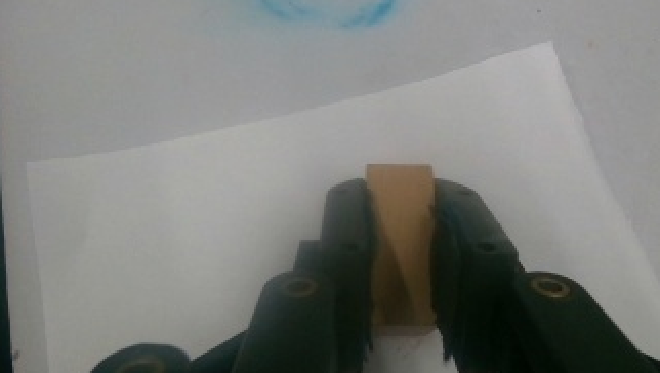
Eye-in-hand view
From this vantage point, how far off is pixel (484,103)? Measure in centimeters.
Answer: That's 13.3 centimeters.
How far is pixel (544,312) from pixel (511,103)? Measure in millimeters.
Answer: ~87 millimeters
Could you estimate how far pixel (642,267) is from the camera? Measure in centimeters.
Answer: 11.1 centimeters or so.
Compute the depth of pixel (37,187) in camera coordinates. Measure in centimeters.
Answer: It's about 12.3 centimeters away.
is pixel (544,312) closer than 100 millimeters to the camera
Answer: Yes
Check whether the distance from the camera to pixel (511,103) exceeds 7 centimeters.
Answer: Yes
